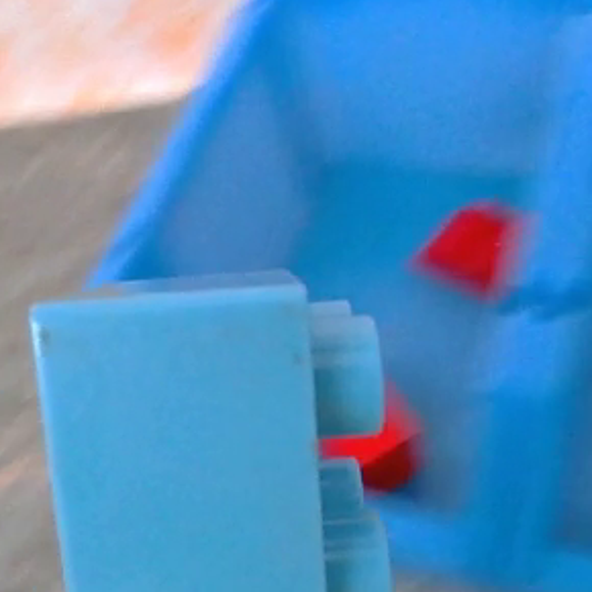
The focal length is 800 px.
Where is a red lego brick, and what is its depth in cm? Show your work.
Position in the image: (466, 250)
Edges: (455, 281), (481, 204)
Size in the image = √((481 − 455)² + (281 − 204)²) = 81 px
True size ≈ 3.8 cm
Depth = focal length × true size ÷ size in the image = 800 × 3.8 ÷ 81 = 37.5 cm
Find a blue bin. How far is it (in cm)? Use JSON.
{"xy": [286, 168], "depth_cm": 38.7}
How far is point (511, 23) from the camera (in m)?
0.331
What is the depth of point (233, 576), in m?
0.060
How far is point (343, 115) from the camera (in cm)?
40.2
